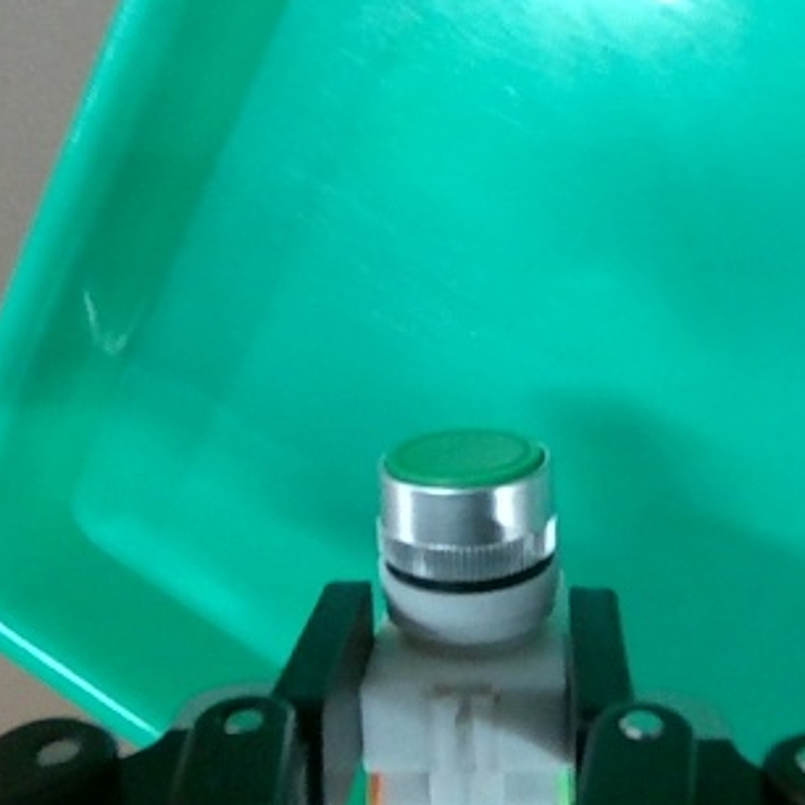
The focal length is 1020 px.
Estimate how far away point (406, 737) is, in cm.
13.8
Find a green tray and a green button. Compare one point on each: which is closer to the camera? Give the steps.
Green tray: at (643, 64), depth ≈ 19.7 cm
Green button: at (451, 459), depth ≈ 15.2 cm
Compare the depths: 15.2 < 19.7
Closer to the camera: green button
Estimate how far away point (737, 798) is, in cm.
11.2
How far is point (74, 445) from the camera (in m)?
0.24
